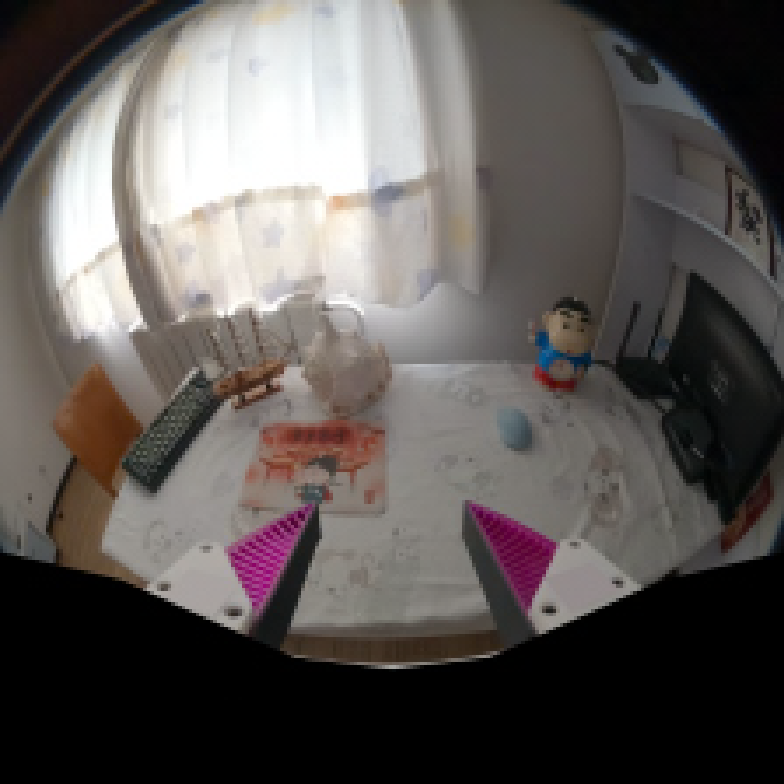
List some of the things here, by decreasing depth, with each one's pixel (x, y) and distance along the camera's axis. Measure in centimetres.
wooden model ship: [250, 383]; 62.3 cm
black keyboard: [194, 404]; 60.6 cm
cartoon boy figurine: [565, 344]; 56.2 cm
blue egg-shaped object: [512, 425]; 55.9 cm
red cartoon placemat: [337, 467]; 53.3 cm
cartoon boy figurine: [316, 477]; 51.4 cm

